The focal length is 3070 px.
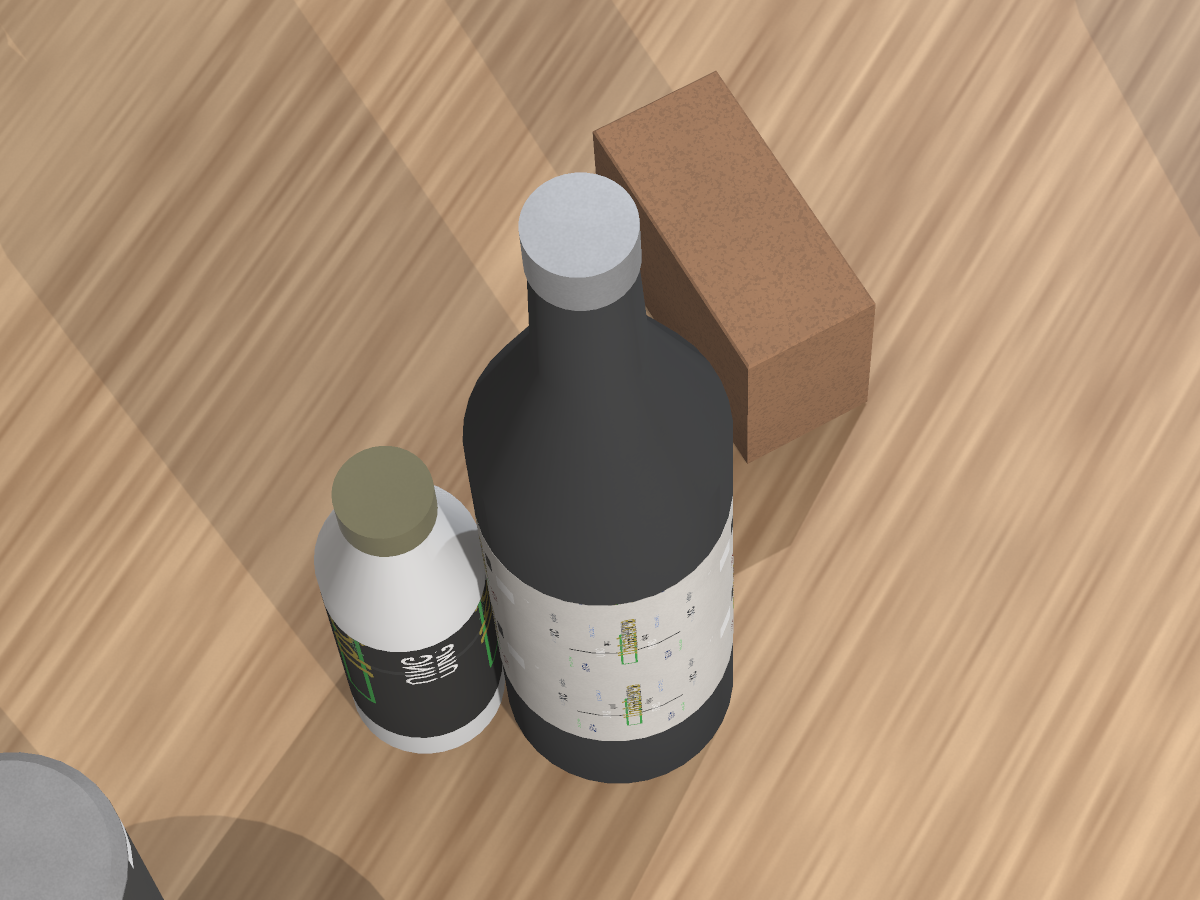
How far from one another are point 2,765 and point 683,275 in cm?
27.7

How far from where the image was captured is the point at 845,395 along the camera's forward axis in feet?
3.463

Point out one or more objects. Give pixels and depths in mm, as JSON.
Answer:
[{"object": "box", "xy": [741, 264], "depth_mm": 1013}]

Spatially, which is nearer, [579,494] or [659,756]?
[579,494]

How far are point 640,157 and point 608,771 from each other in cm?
20.6

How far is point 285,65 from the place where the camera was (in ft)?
3.743

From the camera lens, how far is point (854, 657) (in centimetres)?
102.9

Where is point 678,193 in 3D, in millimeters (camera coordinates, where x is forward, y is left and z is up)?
(1026, -26, 86)

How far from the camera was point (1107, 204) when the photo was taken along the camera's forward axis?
1.101 m

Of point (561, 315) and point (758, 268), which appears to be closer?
point (561, 315)

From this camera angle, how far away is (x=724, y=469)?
85.5cm

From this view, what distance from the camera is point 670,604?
35.06 inches

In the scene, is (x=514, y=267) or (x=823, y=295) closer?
(x=823, y=295)

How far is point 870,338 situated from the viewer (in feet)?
3.368

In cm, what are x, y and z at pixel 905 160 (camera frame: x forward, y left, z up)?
(111.2, -11.1, 10.5)

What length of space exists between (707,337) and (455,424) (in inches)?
4.01

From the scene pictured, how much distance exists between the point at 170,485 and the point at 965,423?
0.277 metres

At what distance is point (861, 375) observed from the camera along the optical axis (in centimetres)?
104.8
